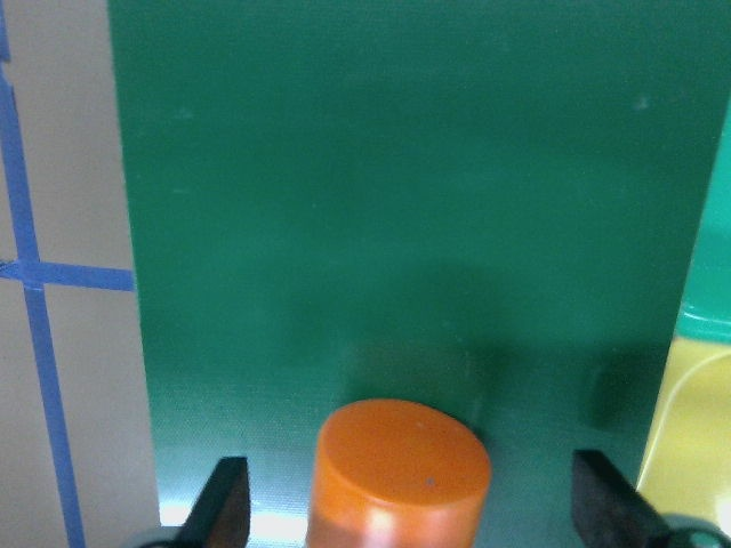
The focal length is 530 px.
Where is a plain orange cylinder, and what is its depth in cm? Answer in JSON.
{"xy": [402, 478], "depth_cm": 12.9}
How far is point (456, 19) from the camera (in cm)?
12.3
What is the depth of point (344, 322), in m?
0.149
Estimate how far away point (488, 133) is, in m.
0.130
